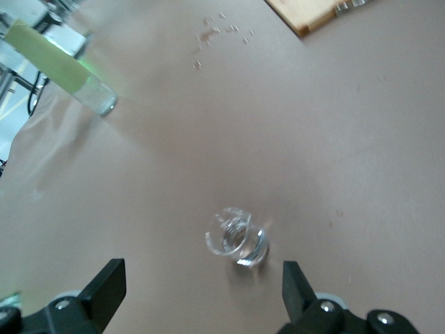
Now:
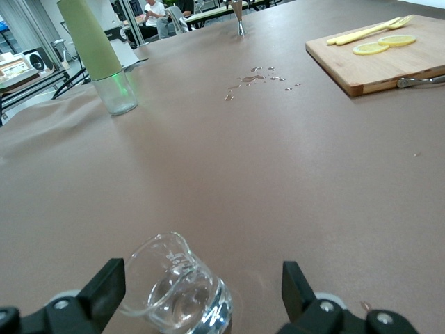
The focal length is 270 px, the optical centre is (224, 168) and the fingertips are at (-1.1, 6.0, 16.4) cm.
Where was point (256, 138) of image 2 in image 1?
[238, 106]
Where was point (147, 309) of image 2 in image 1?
[225, 255]
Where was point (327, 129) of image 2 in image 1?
[290, 80]
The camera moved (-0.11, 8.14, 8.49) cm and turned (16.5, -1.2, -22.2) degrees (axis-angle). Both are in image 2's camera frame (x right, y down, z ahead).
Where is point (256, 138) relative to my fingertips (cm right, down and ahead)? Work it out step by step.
In image 1: (238, 106)
Lens distortion: small
Corrected for the turn = (238, 106) rotated by (-16.5, 1.2, 22.2) degrees = (250, 194)
Parallax in y = 194 − 138 = 56 px
Pixels from centre = 194 − 168 = 26 px
Depth = (focal length × move down − pixels from centre × move ahead) / parallax = (270 × 8.14 − 26 × 8.49) / 56 = (2197.8 − 220.74) / 56 = 1977.06 / 56 = 35.3 cm
Right of the camera ≈ 4.3 cm
Down from the camera ≈ -3.8 cm
From the fingertips = (right, down, depth) − fingertips = (4.3, -3.8, 35.3) − (-1.1, 6.0, 16.4) = (5.4, -9.8, 18.9) cm
Between the fingers? no
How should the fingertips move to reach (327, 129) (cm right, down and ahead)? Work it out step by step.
In image 1: (290, 80)
Lens distortion: small
Corrected for the turn = (290, 80) rotated by (-16.5, 1.2, 22.2) degrees = (306, 190)
Parallax in y = 190 − 129 = 61 px
Pixels from centre = 190 − 168 = 22 px
Depth = (focal length × move down − pixels from centre × move ahead) / parallax = (270 × 8.14 − 22 × 8.49) / 61 = (2197.8 − 186.78) / 61 = 2011.02 / 61 = 33.0 cm
Right of the camera = (x − centre x) × depth / focal length = (327 − 224) × 33.0 / 270 = 12.6 cm
Down from the camera = (y − centre y) × depth / focal length = (129 − 168) × 33.0 / 270 = -4.8 cm
From the fingertips = (right, down, depth) − fingertips = (12.6, -4.8, 33.0) − (-1.1, 6.0, 16.4) = (13.7, -10.8, 16.6) cm
Between the fingers? no
